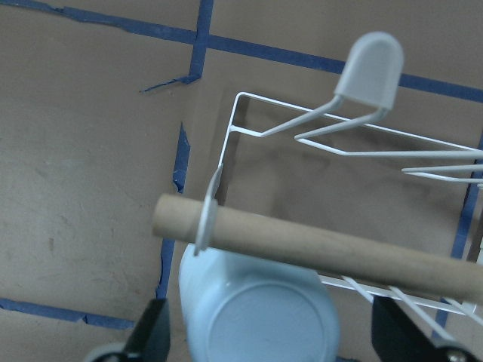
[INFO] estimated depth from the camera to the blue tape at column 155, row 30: 27 cm
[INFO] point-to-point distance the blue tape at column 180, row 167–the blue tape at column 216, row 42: 10 cm
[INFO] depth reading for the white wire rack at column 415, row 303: 29 cm
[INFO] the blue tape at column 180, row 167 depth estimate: 28 cm
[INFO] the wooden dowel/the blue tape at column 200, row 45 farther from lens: the blue tape
